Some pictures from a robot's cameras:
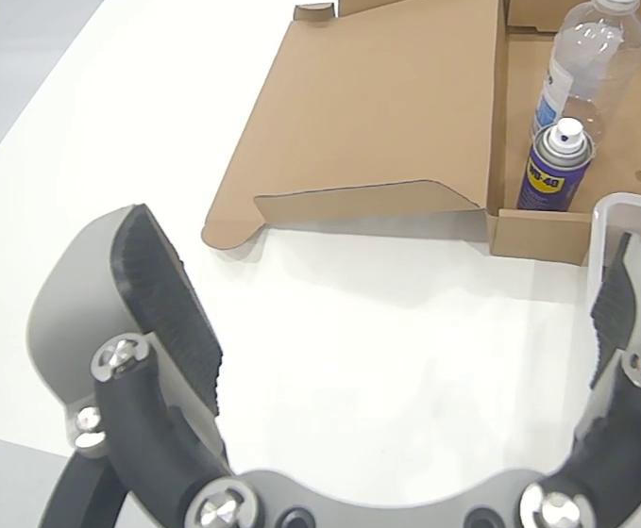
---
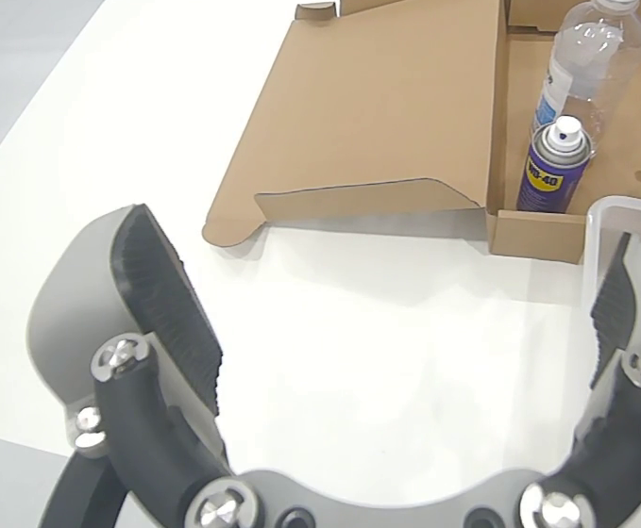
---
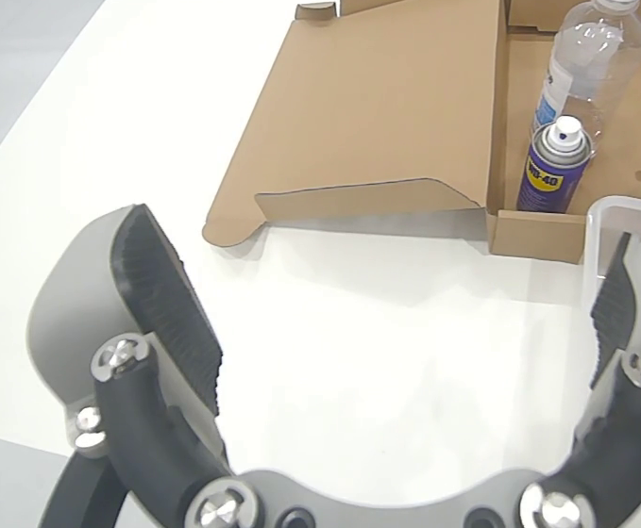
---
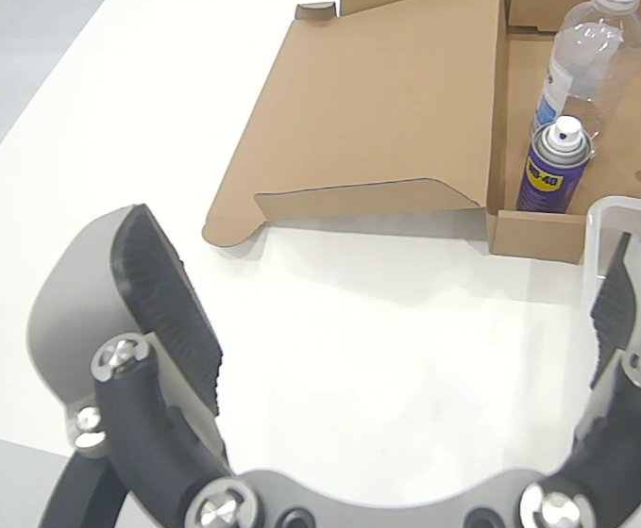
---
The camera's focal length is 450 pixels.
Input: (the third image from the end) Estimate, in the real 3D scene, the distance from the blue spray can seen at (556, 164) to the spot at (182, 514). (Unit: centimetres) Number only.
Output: 30.7
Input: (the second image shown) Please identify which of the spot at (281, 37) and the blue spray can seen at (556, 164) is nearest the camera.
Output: blue spray can seen at (556, 164)
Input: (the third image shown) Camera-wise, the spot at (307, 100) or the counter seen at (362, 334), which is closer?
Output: counter seen at (362, 334)
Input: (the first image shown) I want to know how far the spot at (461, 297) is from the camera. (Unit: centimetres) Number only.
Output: 36.9
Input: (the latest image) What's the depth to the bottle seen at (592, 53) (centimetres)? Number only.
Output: 27.4
